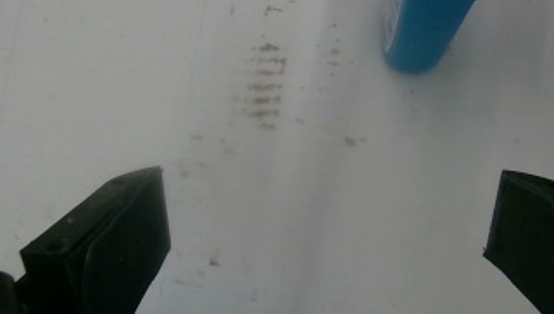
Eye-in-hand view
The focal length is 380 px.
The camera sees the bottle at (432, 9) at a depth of 206 mm.
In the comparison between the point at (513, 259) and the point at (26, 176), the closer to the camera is the point at (513, 259).
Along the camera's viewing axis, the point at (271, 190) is 300 mm out.
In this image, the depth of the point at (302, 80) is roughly 308 mm.
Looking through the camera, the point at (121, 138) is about 327 mm away.
